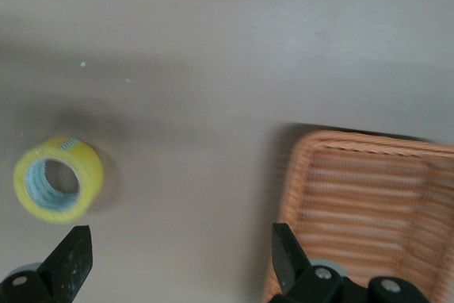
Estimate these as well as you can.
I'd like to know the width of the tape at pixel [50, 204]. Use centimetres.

Around 10.3 cm

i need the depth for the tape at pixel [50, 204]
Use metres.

Around 0.406 m

